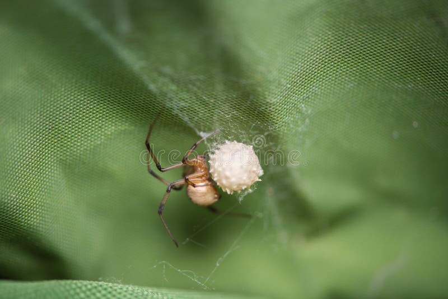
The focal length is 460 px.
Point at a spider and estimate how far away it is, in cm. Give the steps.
Position in the image: (190, 178)
Endpoints: (150, 124), (219, 214)
Size in pixels = sqrt((219 - 150)^2 + (214 - 124)^2) = 113 px
Physical size: about 2.2 cm
Distance = focal length * physical size / size in pixels = 460 * 2.2 / 113 = 9.0 cm
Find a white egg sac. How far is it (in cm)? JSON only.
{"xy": [234, 167], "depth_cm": 7.8}
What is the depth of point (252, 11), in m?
0.097
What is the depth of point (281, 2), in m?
0.093
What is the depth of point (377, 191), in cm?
9.7
